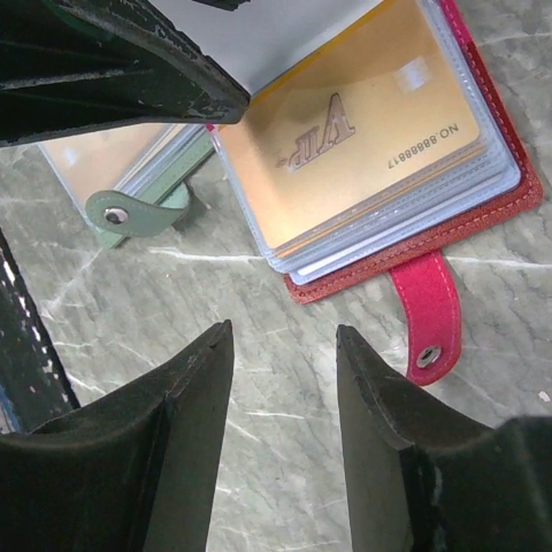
- Should the hand be moved left or right to match up with the gold credit card at (x=361, y=120)? Reply in plain English.
- Compared with the jaws, the gold credit card at (x=361, y=120) is off to the right.
- How far ahead along the tool axis is the gold credit card at (x=361, y=120) from the TCP? (Unit: metres) No need to be exact. Reply in plain English.
- Moving straight along its axis, the tool tip reaches the level of the gold credit card at (x=361, y=120) after 0.07 metres.
